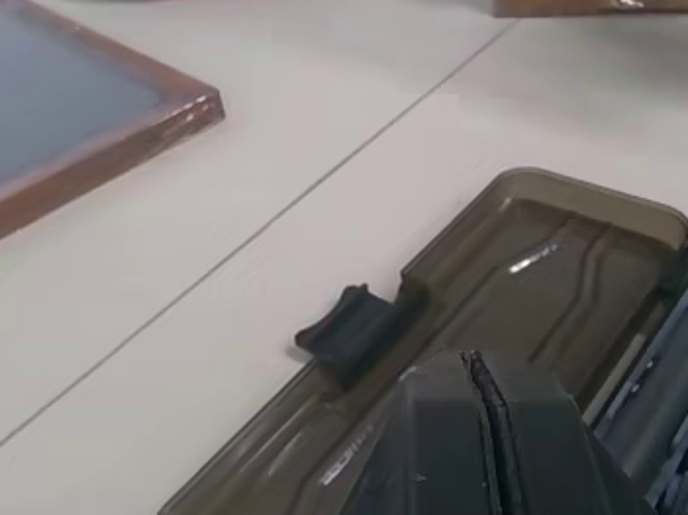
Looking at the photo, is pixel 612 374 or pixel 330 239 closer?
pixel 612 374

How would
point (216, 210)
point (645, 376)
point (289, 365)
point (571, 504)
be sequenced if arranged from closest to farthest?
point (571, 504) → point (645, 376) → point (289, 365) → point (216, 210)

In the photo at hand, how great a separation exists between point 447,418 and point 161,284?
0.812ft

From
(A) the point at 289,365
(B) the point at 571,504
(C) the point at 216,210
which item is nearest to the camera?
(B) the point at 571,504

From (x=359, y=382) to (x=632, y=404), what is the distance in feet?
0.274

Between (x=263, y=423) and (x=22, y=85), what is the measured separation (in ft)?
0.952

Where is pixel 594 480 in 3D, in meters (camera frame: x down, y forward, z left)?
(0.019, 0.065, -0.022)

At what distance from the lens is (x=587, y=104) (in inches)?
14.47

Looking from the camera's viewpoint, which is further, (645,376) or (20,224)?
(20,224)

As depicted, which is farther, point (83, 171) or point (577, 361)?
point (83, 171)

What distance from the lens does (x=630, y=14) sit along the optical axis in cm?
43.7

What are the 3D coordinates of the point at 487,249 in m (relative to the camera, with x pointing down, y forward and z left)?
(-0.003, 0.286, -0.053)

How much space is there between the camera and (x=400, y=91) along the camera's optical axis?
0.403 metres

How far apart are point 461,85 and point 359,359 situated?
0.196m

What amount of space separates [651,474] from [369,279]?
0.426 feet

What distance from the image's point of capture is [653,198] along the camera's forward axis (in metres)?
0.300

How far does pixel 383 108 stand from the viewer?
391mm

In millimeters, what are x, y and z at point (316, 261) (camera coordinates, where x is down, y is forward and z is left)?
(2, 302, 11)

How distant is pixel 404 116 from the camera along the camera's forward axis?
0.382m

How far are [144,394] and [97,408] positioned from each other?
0.052 feet

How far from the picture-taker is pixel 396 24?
46.4 cm

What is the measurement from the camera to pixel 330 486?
0.214 meters

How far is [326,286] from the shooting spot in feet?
0.949
